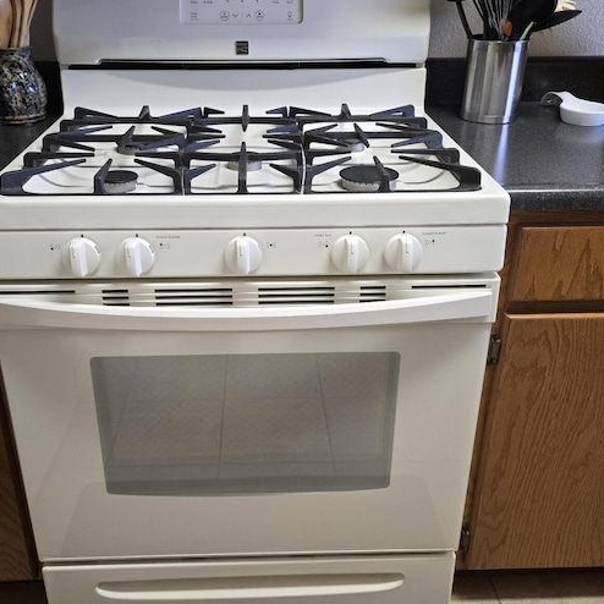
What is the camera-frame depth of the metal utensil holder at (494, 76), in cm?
151.1
